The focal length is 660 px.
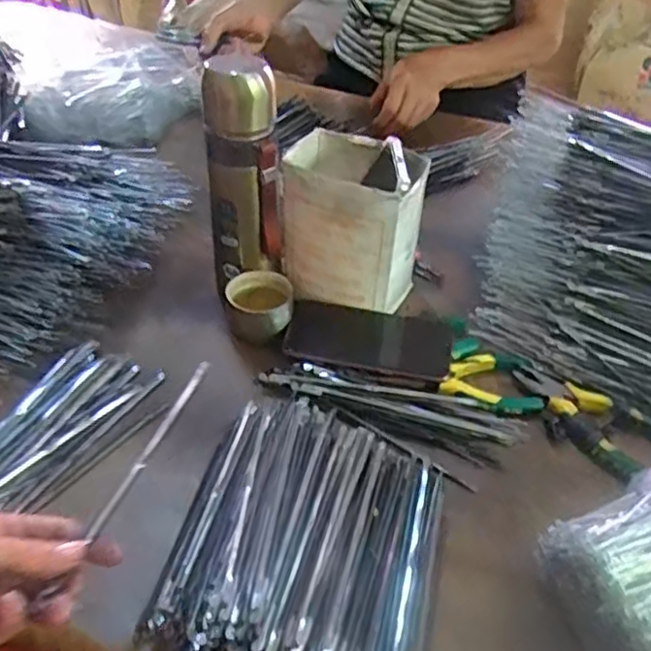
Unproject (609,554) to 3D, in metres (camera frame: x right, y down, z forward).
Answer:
(0.176, 0.141, 0.406)

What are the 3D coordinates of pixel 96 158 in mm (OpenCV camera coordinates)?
(-237, -174, 694)

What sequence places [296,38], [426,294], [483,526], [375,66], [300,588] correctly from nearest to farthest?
[300,588] < [483,526] < [426,294] < [375,66] < [296,38]

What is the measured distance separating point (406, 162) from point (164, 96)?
44.4cm

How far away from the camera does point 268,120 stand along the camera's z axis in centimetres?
56.8

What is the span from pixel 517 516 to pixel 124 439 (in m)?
0.323

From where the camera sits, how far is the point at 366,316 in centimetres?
66.2

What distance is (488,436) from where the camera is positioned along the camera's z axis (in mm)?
574

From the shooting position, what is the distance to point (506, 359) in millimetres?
636

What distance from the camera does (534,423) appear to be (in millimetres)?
583

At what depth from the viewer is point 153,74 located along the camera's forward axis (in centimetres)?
99.4

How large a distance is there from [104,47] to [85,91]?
0.408 meters

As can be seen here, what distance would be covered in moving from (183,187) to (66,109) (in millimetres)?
252

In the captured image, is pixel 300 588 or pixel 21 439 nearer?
pixel 300 588

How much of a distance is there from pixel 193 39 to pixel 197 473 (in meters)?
0.731

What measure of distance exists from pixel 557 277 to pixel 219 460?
0.355m

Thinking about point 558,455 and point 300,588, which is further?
point 558,455

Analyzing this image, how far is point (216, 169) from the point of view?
1.929ft

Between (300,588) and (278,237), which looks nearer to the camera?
(300,588)

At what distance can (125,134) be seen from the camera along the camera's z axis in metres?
0.876

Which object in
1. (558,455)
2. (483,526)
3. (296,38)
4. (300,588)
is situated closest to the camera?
(300,588)

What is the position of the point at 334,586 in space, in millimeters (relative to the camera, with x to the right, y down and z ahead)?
(6, 169, 437)

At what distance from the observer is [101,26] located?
119.2 cm
